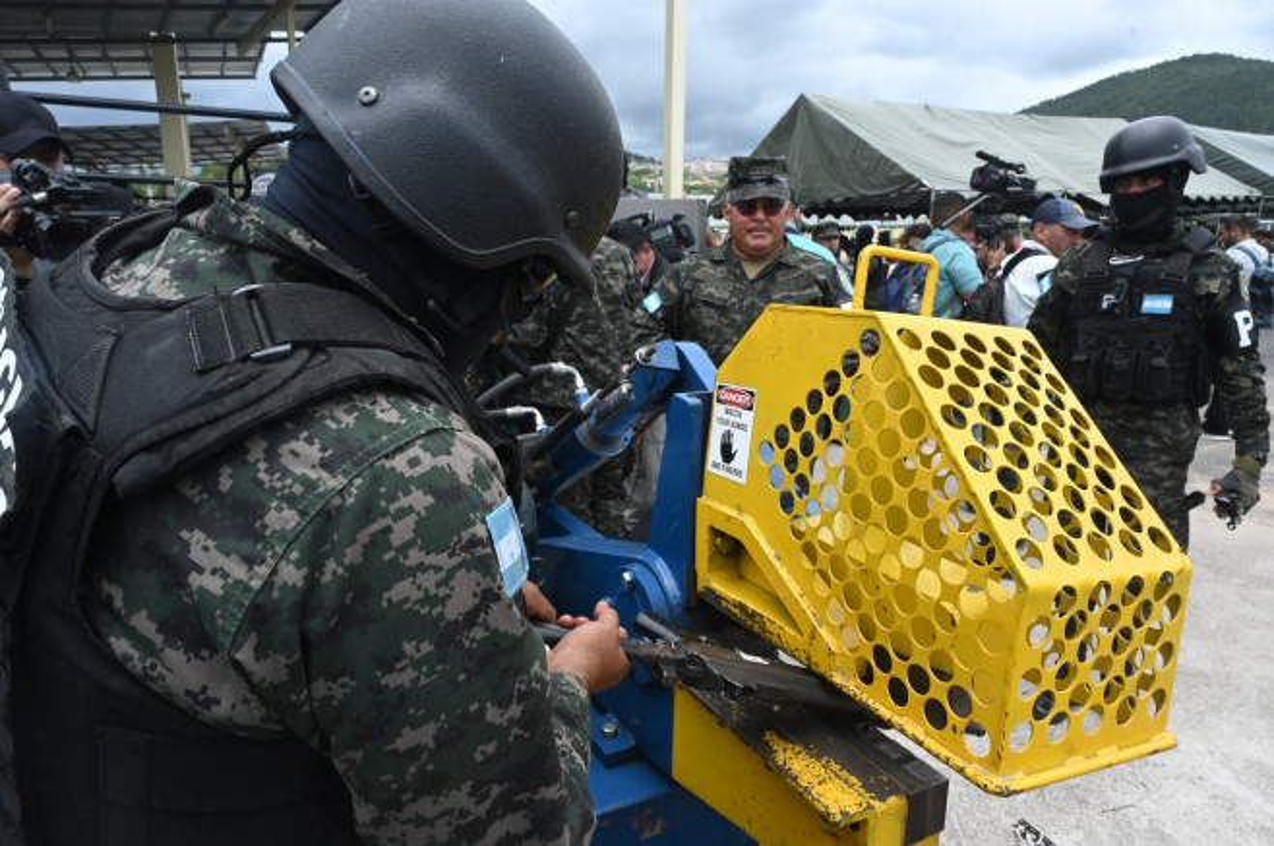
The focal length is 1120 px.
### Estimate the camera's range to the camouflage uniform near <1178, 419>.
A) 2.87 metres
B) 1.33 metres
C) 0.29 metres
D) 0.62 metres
A

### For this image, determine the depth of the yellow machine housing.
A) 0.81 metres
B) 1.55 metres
B

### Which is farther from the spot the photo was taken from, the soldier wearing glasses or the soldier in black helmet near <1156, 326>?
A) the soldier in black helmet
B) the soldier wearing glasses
B

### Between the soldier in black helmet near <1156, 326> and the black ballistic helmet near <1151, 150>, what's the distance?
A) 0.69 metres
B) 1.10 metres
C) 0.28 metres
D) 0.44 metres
D

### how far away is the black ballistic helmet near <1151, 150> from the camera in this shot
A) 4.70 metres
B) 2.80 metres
B

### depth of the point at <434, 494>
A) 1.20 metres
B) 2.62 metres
A

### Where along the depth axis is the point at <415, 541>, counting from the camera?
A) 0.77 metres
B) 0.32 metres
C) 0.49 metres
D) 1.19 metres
D

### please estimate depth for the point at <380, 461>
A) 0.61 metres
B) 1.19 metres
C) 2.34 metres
B

